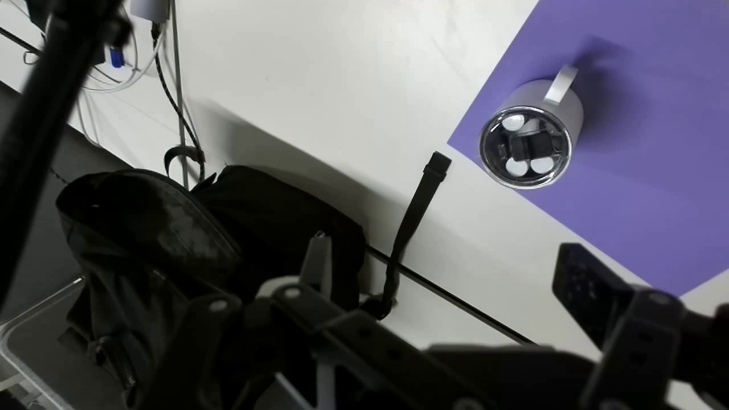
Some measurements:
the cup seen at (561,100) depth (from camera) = 38 centimeters.
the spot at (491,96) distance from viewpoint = 49 centimeters.
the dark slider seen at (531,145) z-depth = 39 centimeters.
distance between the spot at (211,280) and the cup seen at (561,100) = 44 centimeters.
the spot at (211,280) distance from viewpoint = 52 centimeters.
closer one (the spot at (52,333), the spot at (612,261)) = The spot at (612,261).
